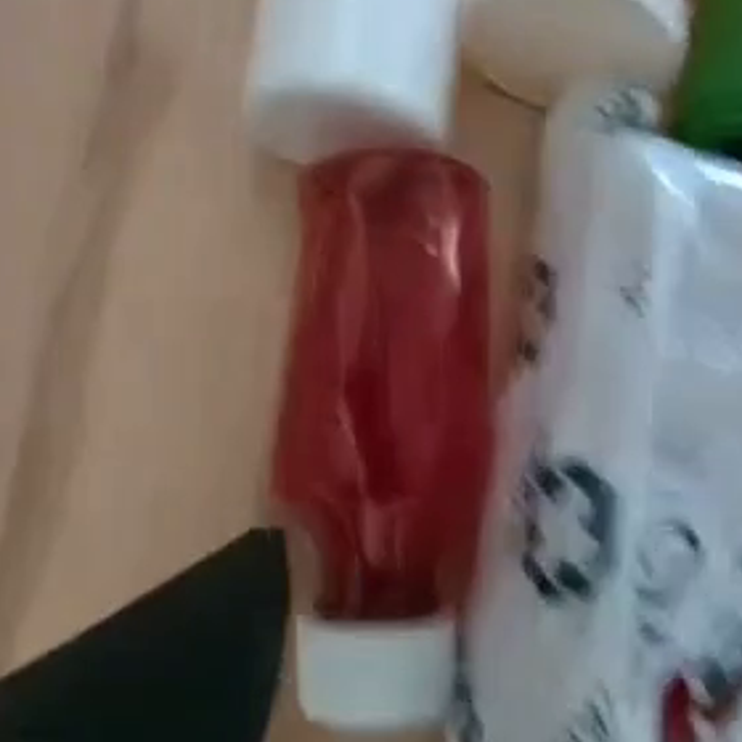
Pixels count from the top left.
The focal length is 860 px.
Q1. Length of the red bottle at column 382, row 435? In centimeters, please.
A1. 10.6 cm.

